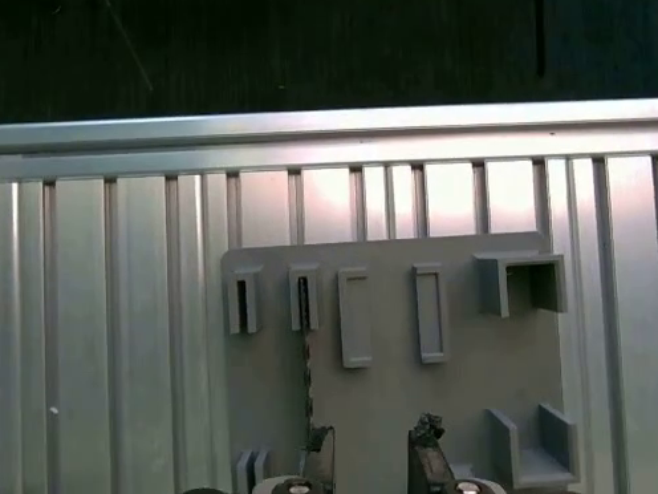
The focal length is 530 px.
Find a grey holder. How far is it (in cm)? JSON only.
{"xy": [520, 464], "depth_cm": 30.3}
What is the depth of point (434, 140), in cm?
34.1
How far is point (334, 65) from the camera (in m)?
1.143
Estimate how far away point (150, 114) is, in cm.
113.5
